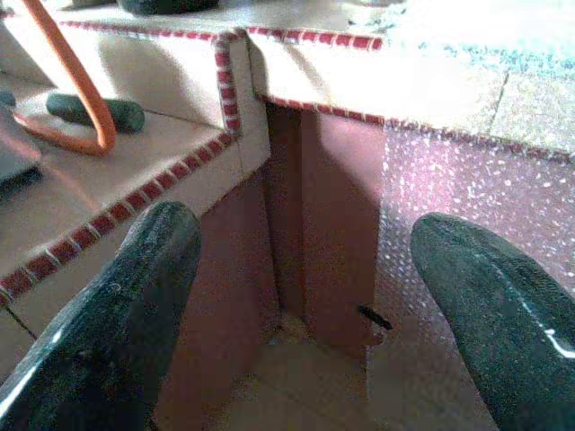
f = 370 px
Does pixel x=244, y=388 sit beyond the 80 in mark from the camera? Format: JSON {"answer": false}
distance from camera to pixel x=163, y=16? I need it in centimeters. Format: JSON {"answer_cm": 47.8}
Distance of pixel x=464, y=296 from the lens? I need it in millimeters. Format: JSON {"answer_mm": 80}
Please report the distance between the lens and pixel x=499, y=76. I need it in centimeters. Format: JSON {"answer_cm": 28.2}
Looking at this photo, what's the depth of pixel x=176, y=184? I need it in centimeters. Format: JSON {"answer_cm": 38.1}
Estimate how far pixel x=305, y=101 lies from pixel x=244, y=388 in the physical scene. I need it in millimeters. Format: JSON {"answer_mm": 682}
